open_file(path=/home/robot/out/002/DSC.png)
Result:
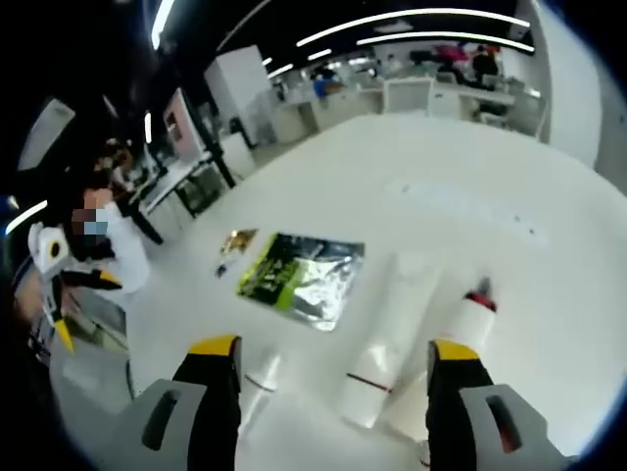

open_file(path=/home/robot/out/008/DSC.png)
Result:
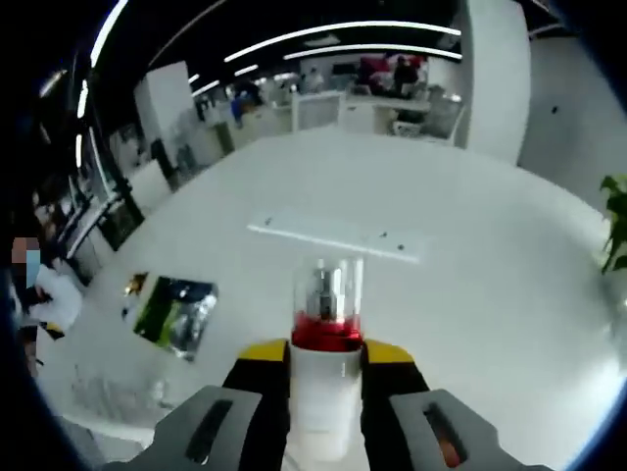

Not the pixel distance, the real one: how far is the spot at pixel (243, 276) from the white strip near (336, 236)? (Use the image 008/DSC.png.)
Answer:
About 5.9 inches apart.
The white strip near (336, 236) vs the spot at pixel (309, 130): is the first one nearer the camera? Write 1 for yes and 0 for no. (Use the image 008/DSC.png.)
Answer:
1
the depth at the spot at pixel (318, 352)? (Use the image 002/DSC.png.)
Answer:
Estimated at 7.4 inches.
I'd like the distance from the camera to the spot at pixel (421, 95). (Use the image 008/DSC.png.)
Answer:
About 96.6 inches from the camera.
